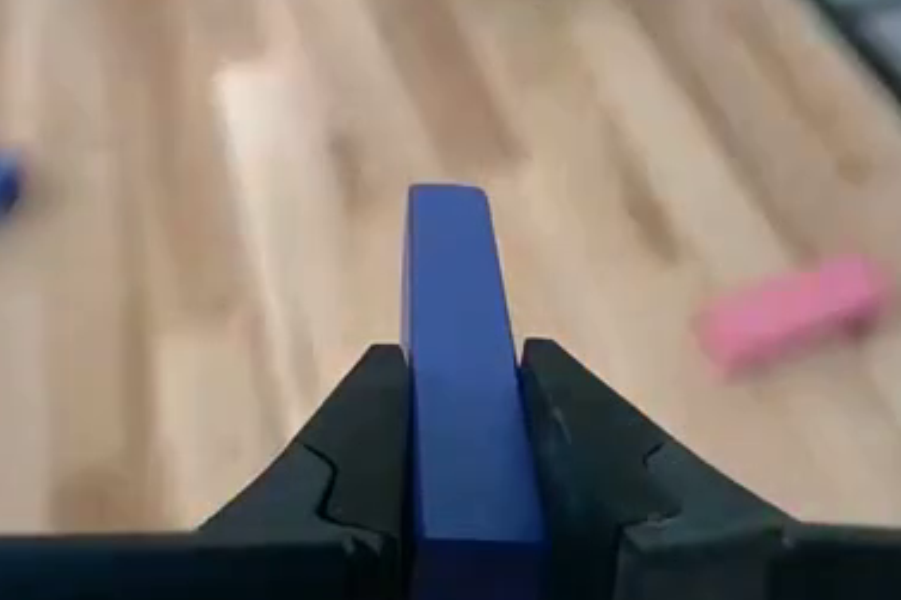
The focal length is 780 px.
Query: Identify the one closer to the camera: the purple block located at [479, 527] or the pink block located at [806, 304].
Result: the purple block
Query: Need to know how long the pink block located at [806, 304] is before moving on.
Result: 8.1 centimetres
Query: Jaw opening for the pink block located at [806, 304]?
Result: 2.7 centimetres
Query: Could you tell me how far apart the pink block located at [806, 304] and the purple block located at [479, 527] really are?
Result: 27.3 centimetres
